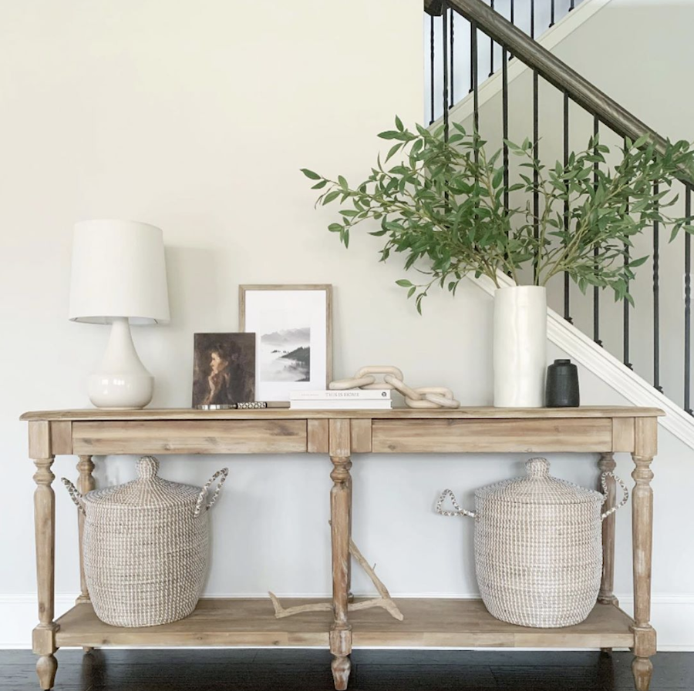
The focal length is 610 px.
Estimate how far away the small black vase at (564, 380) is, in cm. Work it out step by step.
Edges: (562, 359), (562, 407)
Real size ≈ 14.3 cm
Apparent size = 407 - 359 = 48 px
Depth = focal length * real size / apparent size = 610 * 14.3 / 48 = 181.7 cm
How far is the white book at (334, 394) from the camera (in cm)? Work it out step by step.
Edges: (290, 396), (391, 394)
Real size ≈ 29.8 cm
Apparent size = sqrt((391 - 290)^2 + (396 - 394)^2) = 101 px
Depth = focal length * real size / apparent size = 610 * 29.8 / 101 = 180.0 cm
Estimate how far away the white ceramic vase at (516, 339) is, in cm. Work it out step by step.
Edges: (521, 285), (518, 408)
Real size ≈ 37.5 cm
Apparent size = sqrt((521 - 518)^2 + (408 - 285)^2) = 123 px
Depth = focal length * real size / apparent size = 610 * 37.5 / 123 = 186.0 cm
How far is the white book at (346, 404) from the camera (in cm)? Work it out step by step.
Edges: (290, 404), (391, 404)
Real size ≈ 29.7 cm
Apparent size = 391 - 290 = 101 px
Depth = focal length * real size / apparent size = 610 * 29.7 / 101 = 179.4 cm
